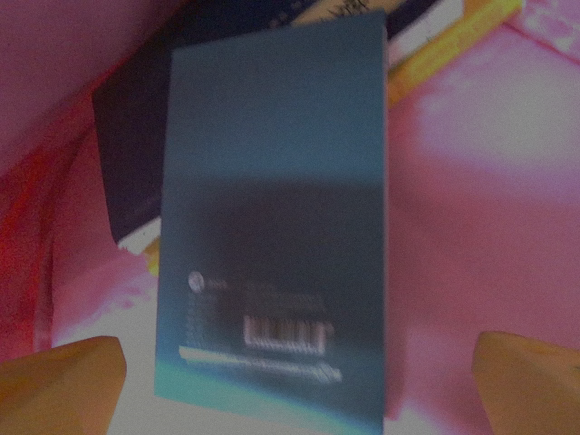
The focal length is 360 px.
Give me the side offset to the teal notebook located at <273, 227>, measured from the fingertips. Estimate: 0.008 metres left.
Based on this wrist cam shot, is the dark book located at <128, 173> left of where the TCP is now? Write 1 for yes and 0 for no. 1
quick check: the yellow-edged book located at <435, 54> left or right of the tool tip From what I can see, right.
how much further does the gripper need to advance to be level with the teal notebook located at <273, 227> 0.047 metres forward.
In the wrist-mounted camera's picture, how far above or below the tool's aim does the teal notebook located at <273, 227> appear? 0.012 metres up.
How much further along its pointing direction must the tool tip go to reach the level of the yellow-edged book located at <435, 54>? Something like 0.092 metres.
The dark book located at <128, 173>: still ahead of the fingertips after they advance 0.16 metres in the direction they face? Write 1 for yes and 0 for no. 0
